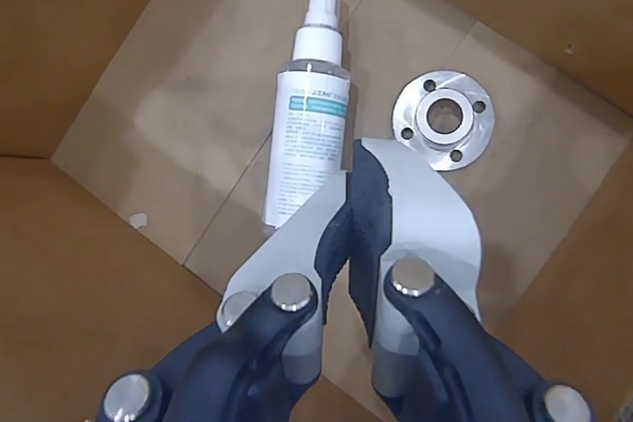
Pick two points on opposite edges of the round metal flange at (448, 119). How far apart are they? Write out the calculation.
True size: about 5.6 cm
Edges: (406, 86), (484, 148)
Size in the image = sqrt((484 - 406)^2 + (148 - 86)^2) = 100 px
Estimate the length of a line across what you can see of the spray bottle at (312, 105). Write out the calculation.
True size: about 3.7 cm
Edges: (276, 102), (346, 109)
Size in the image = sqrt((346 - 276)^2 + (109 - 102)^2) = 70 px
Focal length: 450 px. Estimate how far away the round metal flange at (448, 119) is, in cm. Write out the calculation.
Depth = focal length * true size / size in the image = 450 * 5.6 / 100 = 25.2 cm
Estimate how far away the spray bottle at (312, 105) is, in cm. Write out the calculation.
Depth = focal length * true size / size in the image = 450 * 3.7 / 70 = 23.8 cm
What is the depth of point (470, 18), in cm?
25.4
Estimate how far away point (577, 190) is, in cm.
24.4
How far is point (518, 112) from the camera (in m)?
0.25
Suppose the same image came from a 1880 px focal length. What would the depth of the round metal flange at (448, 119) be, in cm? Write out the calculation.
Depth = focal length * true size / size in the image = 1880 * 5.6 / 100 = 105.3 cm
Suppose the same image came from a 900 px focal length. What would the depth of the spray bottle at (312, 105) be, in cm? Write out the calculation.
Depth = focal length * true size / size in the image = 900 * 3.7 / 70 = 47.6 cm
